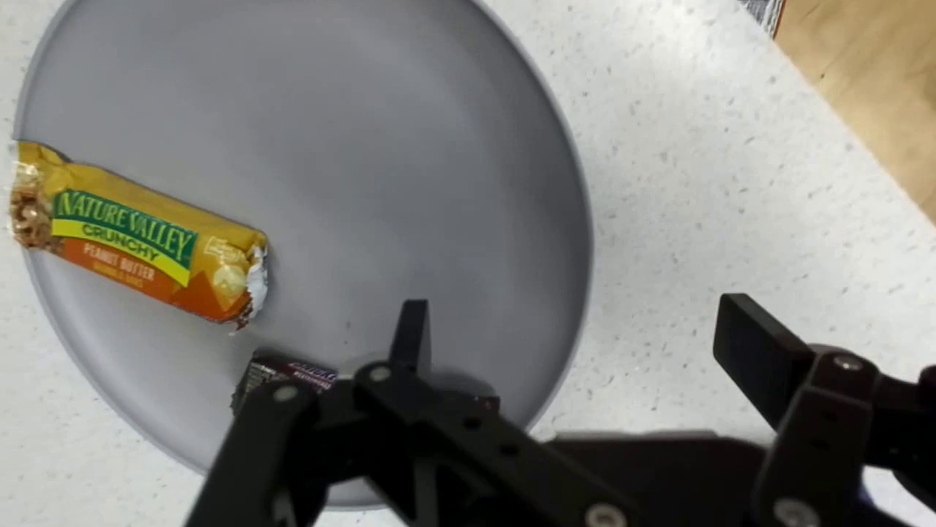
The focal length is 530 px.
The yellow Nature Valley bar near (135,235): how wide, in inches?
Around 1.7 inches, I'd say.

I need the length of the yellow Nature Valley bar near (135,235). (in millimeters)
around 121 millimeters

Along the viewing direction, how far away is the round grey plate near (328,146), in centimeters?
The round grey plate near (328,146) sits about 22.9 centimeters away.

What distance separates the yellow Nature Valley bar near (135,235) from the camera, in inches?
8.8 inches.

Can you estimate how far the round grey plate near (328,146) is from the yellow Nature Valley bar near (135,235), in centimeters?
8.9 centimeters or so.

